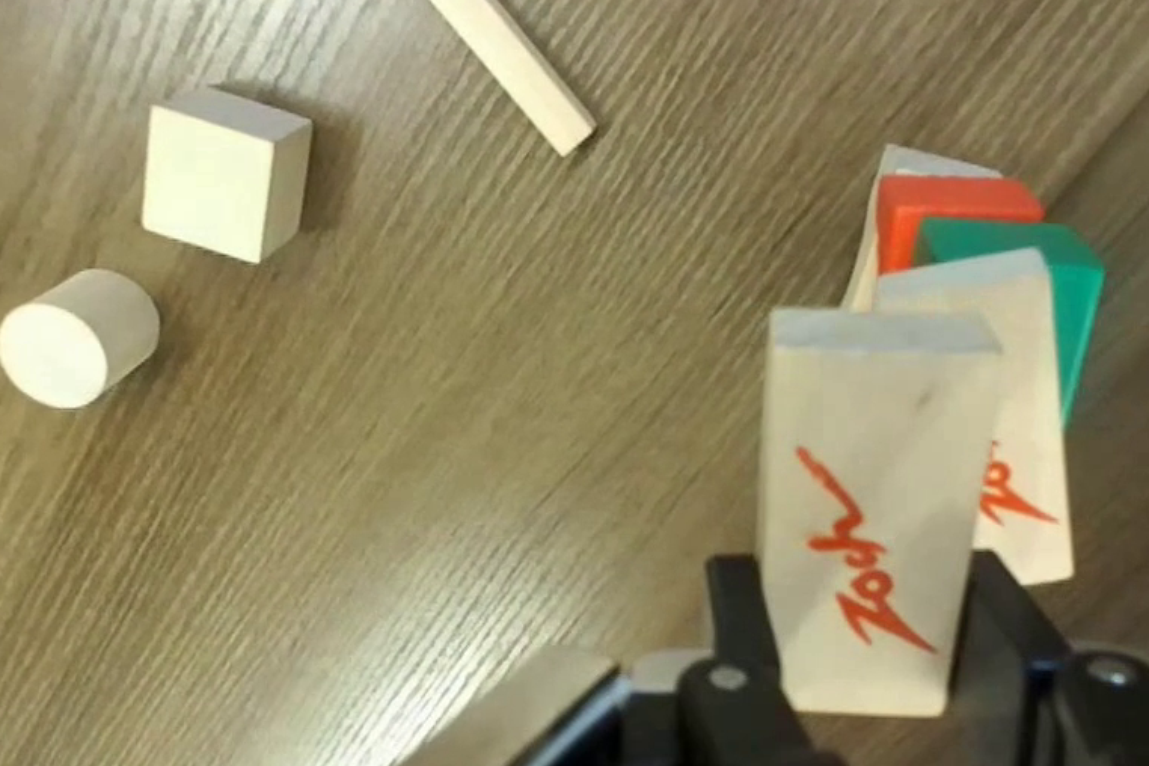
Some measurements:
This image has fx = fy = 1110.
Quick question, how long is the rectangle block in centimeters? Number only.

6.1

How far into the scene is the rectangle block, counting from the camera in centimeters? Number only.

15.1

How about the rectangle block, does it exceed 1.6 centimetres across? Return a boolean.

True

